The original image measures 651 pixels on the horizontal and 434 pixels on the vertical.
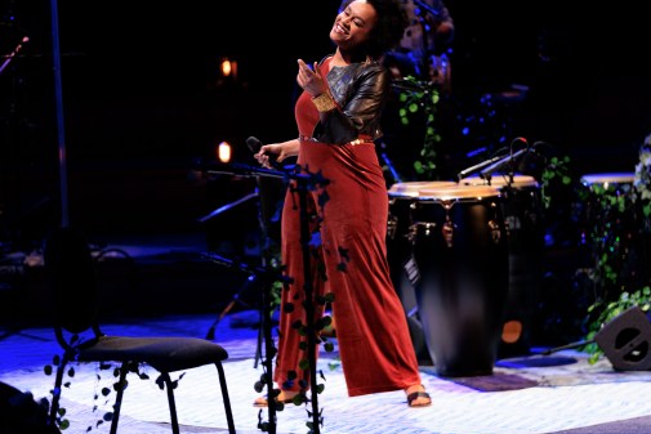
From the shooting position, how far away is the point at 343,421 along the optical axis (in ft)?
33.1

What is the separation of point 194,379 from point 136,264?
4.99 meters

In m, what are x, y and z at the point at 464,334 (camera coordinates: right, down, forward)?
(0.63, 0.53, 11.63)

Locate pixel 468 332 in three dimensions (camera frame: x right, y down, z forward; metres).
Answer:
(0.65, 0.53, 11.62)

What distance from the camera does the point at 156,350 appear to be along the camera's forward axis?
760 centimetres

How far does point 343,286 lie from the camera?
32.4 ft

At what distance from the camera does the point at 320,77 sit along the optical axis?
29.7 ft

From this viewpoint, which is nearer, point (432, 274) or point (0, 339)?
point (432, 274)

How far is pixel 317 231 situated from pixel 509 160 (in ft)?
5.52

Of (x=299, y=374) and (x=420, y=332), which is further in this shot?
(x=420, y=332)

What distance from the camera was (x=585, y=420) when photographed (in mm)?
9979

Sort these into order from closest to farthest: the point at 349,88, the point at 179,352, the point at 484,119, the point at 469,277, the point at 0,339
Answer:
the point at 179,352, the point at 349,88, the point at 469,277, the point at 0,339, the point at 484,119

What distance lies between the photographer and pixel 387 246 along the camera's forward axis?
12.1 meters

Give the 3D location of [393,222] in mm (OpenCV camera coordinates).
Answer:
(315, 24, 11811)

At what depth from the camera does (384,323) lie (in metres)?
9.99

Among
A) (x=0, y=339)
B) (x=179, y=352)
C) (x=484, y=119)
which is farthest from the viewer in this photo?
(x=484, y=119)

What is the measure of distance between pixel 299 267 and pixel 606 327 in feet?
8.26

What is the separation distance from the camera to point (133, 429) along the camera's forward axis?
988 centimetres

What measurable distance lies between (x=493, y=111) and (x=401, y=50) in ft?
4.88

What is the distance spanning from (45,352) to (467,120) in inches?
186

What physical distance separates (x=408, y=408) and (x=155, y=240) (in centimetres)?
968

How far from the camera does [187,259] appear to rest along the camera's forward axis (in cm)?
1735

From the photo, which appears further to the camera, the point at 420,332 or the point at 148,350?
the point at 420,332
